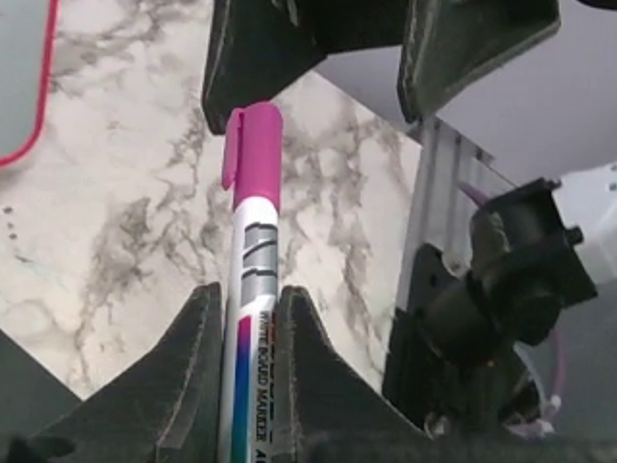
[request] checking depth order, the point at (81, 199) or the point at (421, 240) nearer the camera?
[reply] the point at (81, 199)
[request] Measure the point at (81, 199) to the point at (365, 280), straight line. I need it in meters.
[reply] roughly 0.231 m
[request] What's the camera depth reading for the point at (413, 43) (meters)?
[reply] roughly 0.195 m
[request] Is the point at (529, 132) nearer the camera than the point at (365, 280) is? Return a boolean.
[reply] false
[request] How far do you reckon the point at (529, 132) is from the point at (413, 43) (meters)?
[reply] roughly 0.654 m
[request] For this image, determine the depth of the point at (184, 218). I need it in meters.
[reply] roughly 0.530 m
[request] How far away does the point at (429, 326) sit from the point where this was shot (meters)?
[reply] roughly 0.573 m
